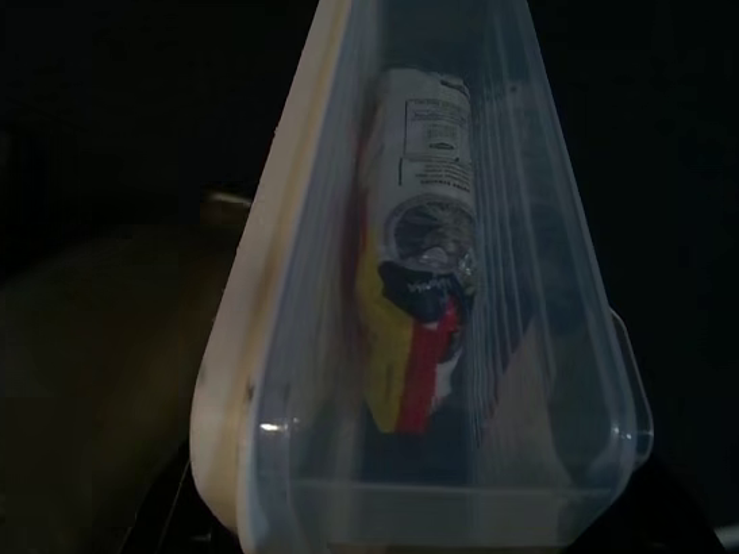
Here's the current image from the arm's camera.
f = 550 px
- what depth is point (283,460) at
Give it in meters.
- Close to 0.069 metres.
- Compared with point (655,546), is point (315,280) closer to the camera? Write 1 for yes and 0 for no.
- 0
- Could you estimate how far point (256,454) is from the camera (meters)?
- 0.065 metres, roughly.
